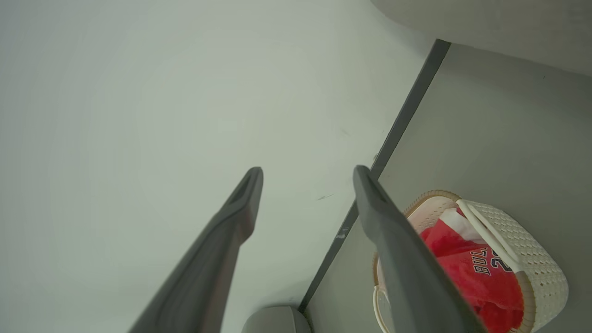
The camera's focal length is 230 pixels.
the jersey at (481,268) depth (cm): 31.6
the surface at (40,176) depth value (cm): 53.7
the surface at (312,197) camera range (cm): 77.9
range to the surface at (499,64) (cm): 40.9
